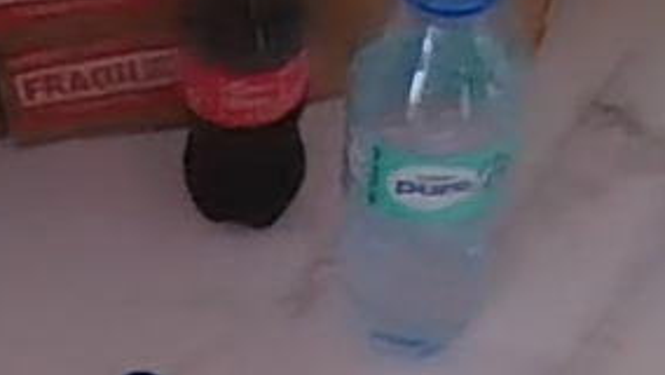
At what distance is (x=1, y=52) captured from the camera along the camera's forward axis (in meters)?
0.596

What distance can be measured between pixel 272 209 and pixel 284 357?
0.072 m

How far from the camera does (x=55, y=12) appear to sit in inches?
22.85

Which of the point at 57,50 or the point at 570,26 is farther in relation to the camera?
the point at 570,26

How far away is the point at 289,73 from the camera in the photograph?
0.532 m

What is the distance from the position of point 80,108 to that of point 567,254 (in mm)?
242

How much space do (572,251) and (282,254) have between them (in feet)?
0.450

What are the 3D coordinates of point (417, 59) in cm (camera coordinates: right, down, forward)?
(2.8, -4.2, 43.5)

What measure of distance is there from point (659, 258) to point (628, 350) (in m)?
0.052

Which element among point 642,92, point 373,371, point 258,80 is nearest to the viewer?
point 258,80

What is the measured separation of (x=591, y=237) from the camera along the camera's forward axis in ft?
2.061

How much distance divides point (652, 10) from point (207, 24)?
0.299 metres

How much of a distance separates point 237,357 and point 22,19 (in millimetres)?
180

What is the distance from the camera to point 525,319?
603 mm

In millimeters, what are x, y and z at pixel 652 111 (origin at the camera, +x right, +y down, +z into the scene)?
(163, -39, 679)

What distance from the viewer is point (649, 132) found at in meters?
0.670

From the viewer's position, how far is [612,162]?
0.652 metres

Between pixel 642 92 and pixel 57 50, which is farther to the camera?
pixel 642 92

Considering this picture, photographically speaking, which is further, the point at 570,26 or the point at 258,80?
the point at 570,26

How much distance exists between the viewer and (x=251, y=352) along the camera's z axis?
601mm

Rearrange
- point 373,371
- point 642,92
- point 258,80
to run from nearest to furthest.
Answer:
point 258,80, point 373,371, point 642,92

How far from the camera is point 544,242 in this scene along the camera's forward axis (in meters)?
0.624

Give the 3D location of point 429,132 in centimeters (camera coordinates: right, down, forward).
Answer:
(3.3, -1.9, 45.0)
